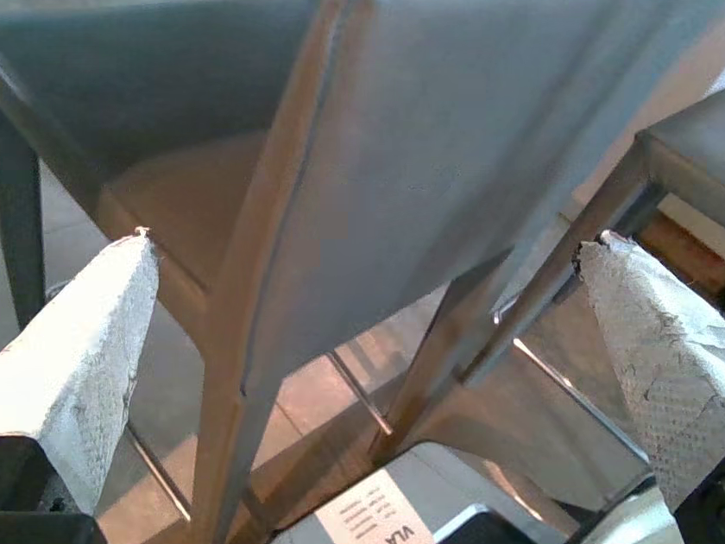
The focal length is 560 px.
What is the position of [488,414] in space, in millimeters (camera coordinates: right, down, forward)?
(245, 277, 1099)

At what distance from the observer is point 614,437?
1.16 meters

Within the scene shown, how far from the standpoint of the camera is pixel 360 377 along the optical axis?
1.06 meters

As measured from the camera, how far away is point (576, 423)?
115.5cm

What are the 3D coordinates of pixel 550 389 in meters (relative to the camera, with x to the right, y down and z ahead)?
(0.394, 0.247, 1.198)

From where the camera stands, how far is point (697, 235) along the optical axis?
1433 mm

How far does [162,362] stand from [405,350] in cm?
47.8

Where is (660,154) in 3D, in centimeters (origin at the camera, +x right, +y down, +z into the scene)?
(37.2, -14.6, 72.4)

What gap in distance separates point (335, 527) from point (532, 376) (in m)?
0.72

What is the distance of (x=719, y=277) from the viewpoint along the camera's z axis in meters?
1.45

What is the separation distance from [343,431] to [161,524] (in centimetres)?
33.6

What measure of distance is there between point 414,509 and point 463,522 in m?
0.06

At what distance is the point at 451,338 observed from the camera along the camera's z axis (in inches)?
26.46

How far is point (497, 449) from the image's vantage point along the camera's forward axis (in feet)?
3.45

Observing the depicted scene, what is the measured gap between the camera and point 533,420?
1.13 metres

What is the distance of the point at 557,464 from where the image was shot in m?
1.07
